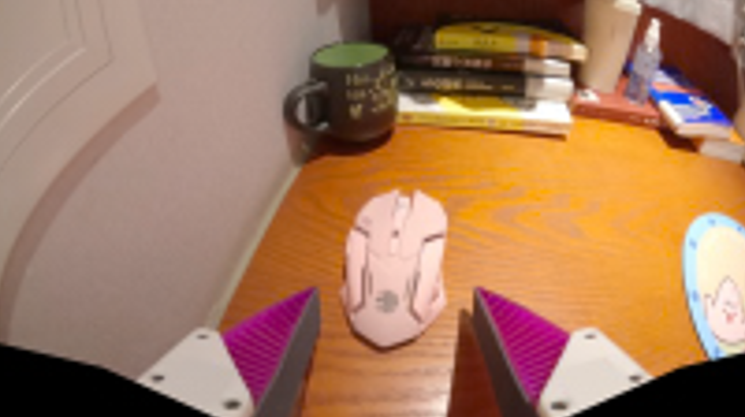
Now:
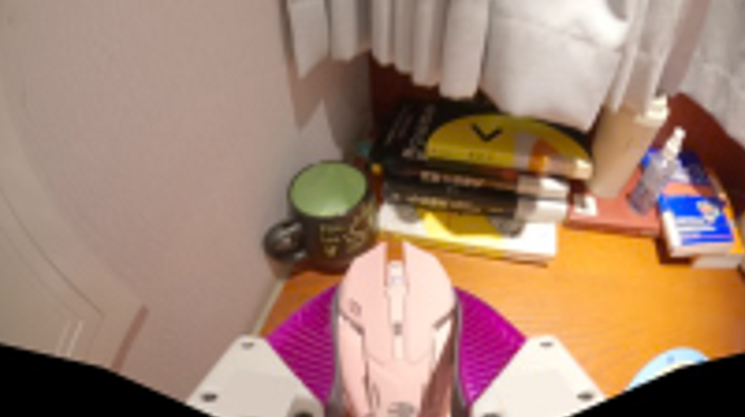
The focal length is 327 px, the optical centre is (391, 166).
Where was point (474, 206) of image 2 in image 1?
[487, 85]
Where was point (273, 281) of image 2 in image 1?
[290, 163]
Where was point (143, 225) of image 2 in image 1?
[188, 2]
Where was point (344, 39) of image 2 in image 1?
out of view
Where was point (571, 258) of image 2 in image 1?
[587, 136]
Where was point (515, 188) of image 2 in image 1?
[522, 66]
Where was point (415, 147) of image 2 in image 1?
[423, 43]
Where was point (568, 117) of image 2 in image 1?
out of view
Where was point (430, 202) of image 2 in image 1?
[444, 85]
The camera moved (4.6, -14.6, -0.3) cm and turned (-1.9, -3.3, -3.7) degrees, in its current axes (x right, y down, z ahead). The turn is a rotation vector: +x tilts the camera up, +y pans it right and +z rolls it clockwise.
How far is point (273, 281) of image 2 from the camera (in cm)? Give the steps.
In image 1: (290, 163)
Lens distortion: too large to triangulate
Depth ≈ 32.2 cm
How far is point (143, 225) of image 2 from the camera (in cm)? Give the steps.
In image 1: (188, 2)
Lens distortion: too large to triangulate
Depth ≈ 15.3 cm
